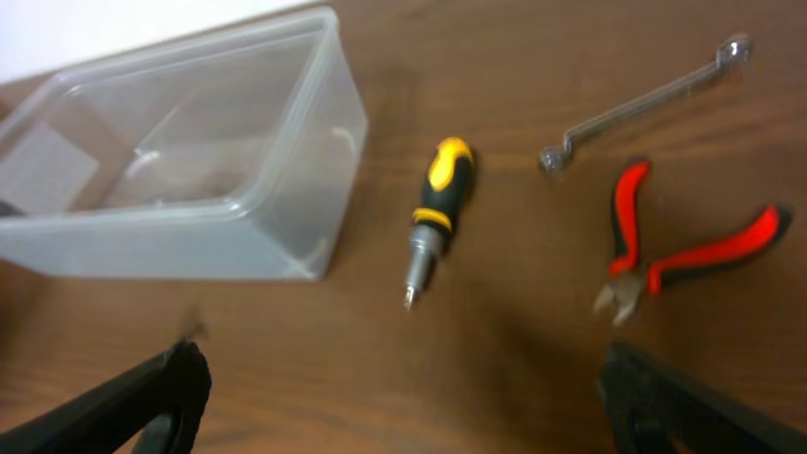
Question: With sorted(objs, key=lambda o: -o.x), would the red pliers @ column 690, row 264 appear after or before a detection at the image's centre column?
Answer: before

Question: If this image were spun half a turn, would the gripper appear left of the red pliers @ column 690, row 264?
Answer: no

